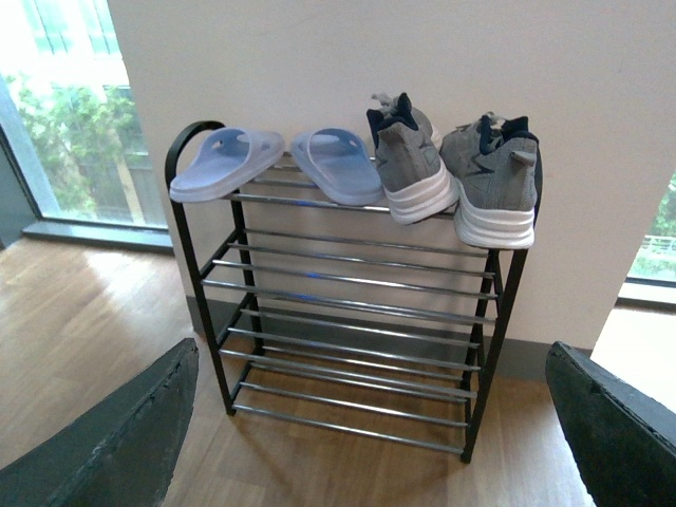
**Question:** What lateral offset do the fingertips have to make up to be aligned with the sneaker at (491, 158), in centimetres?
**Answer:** My estimate is 14 cm right.

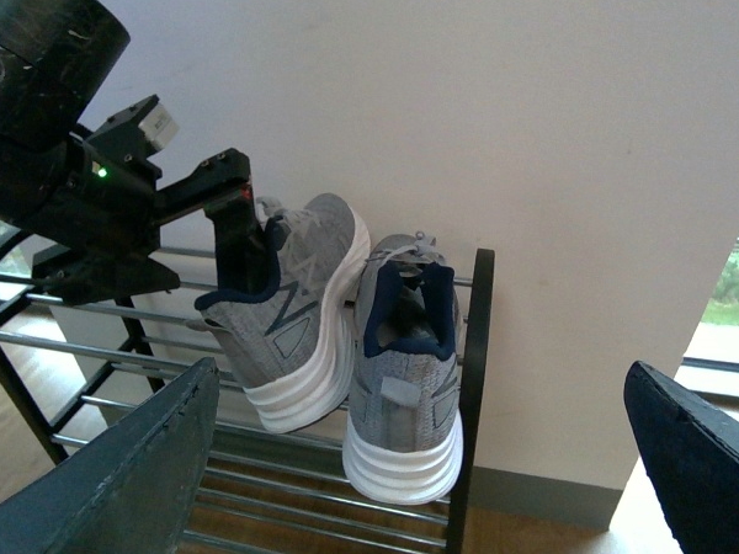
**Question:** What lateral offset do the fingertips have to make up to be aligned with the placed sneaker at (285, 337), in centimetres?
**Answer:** My estimate is 7 cm left.

